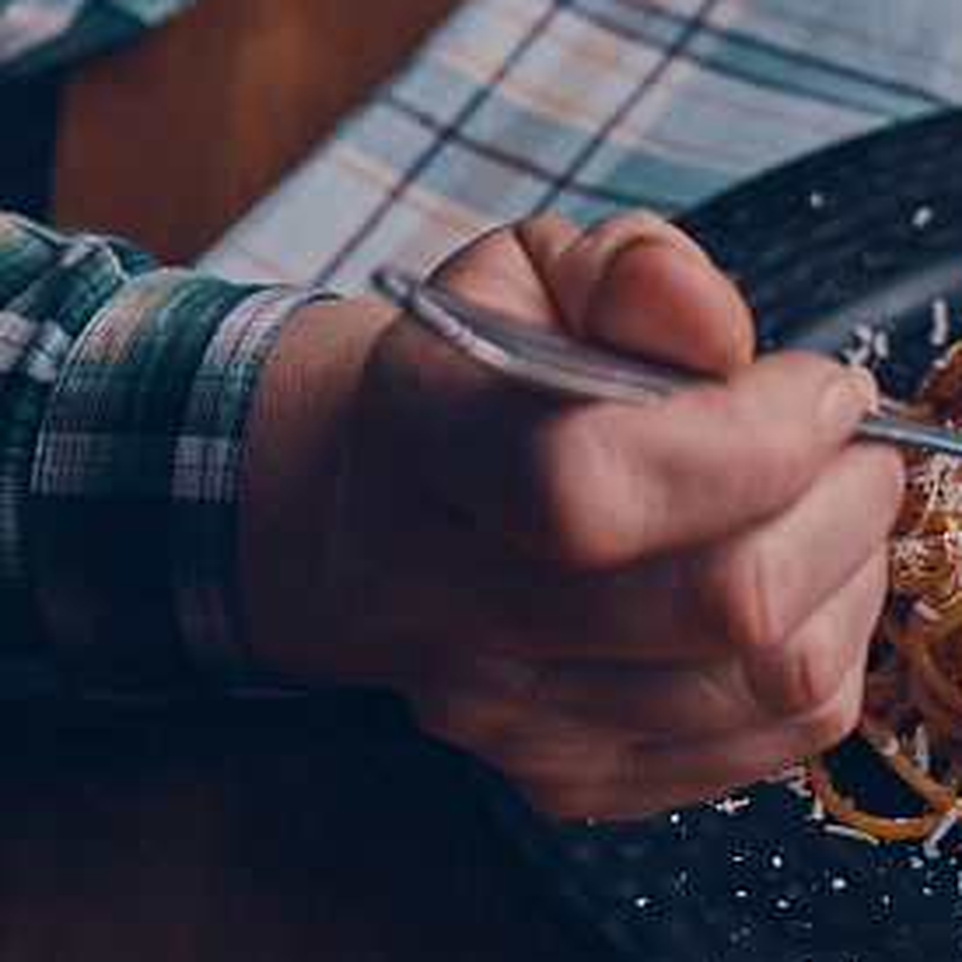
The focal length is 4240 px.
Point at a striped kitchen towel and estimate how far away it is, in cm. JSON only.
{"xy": [694, 40], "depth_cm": 96.3}
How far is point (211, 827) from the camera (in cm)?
77.8
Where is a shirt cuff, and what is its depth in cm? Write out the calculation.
Position in the image: (148, 487)
Opposite edges: (120, 694), (176, 274)
Size in pixels = √((176 − 120)² + (694 − 274)²) = 424 px
Real size ≈ 7.6 cm
Depth = focal length × real size ÷ size in pixels = 4240 × 7.6 ÷ 424 = 76.0 cm
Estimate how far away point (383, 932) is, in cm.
75.8
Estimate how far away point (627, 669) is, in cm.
69.8
